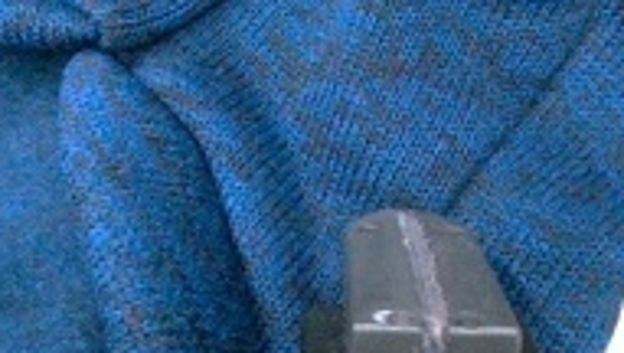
The distance from the camera to pixel <213, 276> is 10 centimetres.
The camera is separated from pixel <4, 11> by 12 centimetres.
The picture puts pixel <63, 325> at a depth of 10 centimetres.
Measured from the camera, pixel <40, 151> is 12 centimetres away.
Going straight from pixel <419, 184> to pixel <4, 11> covers 7 centimetres.
The depth of pixel <312, 109> is 11 centimetres.
